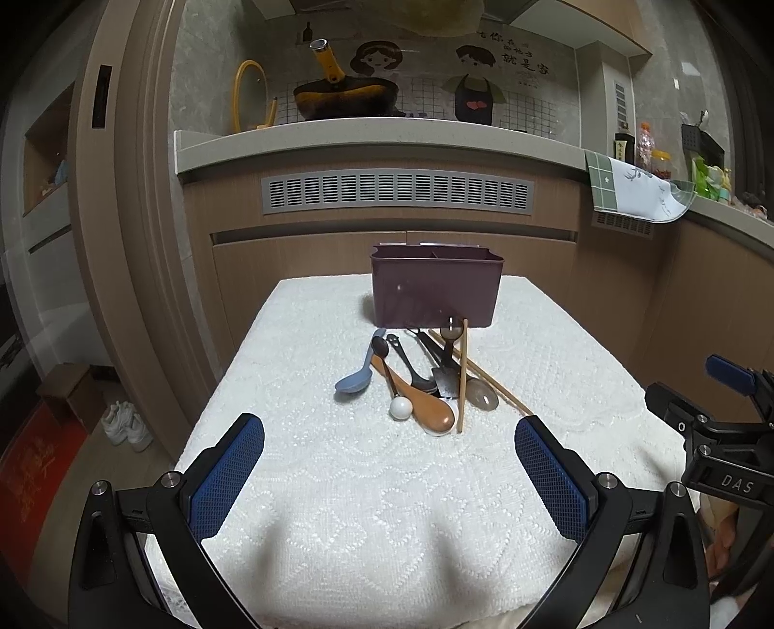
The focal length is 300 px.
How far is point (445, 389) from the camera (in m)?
0.30
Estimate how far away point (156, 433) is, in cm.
50.8
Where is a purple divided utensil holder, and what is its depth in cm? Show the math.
Position in the image: (423, 285)
Endpoints: (373, 286), (498, 286)
Apparent size = 498 - 373 = 125 px
Real size ≈ 17.9 cm
Distance from the camera = focal length · real size / apparent size = 300 · 17.9 / 125 = 43.0 cm
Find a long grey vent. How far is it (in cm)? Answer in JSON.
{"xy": [358, 186], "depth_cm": 55.4}
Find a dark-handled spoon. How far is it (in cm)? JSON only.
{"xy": [420, 383], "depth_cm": 32.3}
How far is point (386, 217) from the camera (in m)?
0.59
